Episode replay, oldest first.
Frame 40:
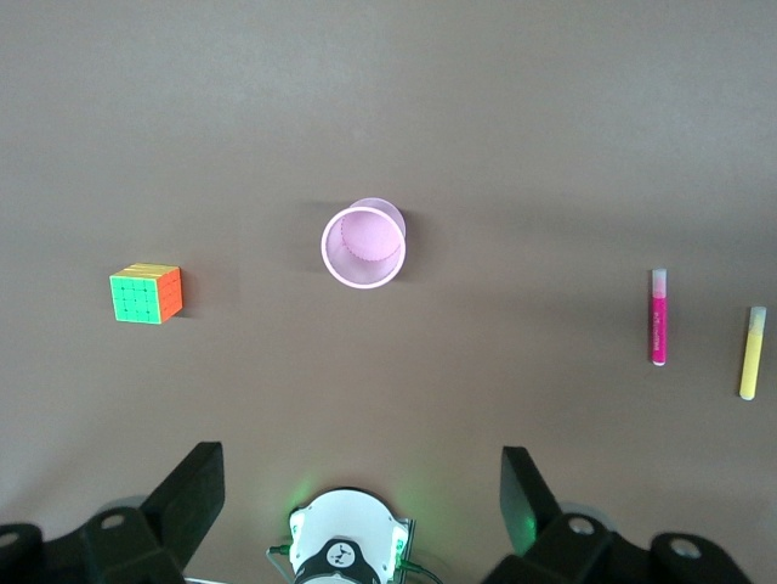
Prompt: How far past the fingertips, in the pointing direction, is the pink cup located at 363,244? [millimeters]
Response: 439 mm.

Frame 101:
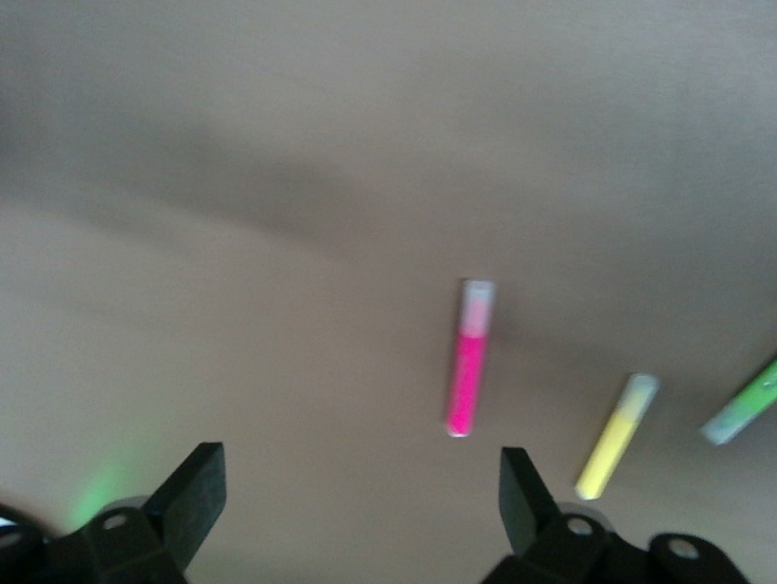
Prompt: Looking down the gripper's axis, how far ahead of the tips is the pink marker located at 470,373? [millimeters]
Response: 152 mm.

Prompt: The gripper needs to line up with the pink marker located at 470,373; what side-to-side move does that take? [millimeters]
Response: Right: 63 mm.

